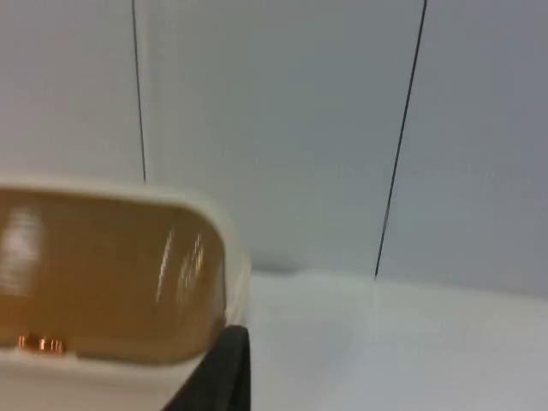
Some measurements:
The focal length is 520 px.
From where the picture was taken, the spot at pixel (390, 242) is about 61.1 cm away.
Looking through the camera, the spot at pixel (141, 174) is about 61.4 cm away.
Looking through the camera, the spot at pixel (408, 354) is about 52.4 cm away.
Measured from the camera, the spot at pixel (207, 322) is 47.5 cm away.
